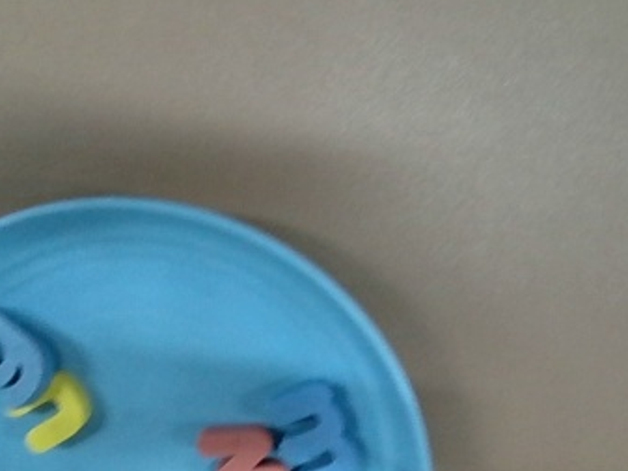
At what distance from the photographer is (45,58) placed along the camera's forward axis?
23.4 cm

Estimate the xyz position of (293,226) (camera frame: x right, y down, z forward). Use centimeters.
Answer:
(-0.7, -0.3, 24.0)

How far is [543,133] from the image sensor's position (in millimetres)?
237

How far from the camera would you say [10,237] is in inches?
8.72

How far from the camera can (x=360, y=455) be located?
239 millimetres

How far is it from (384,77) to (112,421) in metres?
0.147

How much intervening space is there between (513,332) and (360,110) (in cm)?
9.0

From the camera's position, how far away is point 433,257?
9.49 inches

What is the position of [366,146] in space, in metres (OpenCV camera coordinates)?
(0.017, -0.029, 0.237)

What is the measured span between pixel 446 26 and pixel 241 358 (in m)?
0.126

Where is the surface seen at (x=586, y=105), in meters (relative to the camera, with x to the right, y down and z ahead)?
(0.088, -0.042, 0.236)

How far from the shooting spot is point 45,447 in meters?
0.236

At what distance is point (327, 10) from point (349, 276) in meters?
0.086

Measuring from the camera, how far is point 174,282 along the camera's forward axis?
0.236 m

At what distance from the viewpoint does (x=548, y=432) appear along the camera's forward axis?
0.248m

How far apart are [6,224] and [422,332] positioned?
5.37 inches

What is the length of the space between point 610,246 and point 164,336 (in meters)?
0.152

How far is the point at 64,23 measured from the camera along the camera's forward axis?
23.3 centimetres
